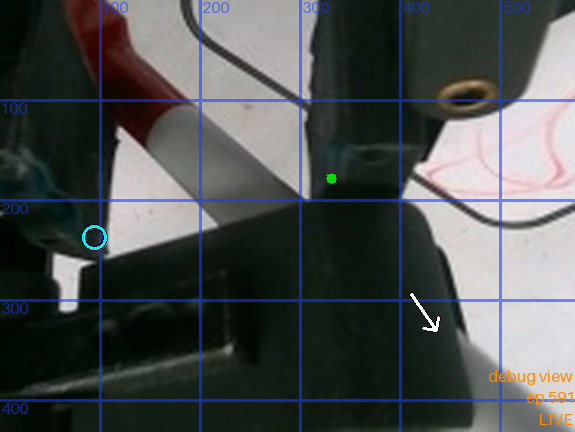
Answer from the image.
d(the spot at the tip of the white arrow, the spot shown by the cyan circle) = 2 inches
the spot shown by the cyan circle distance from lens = 4 inches
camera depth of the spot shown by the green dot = 3 inches
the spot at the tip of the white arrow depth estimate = 4 inches
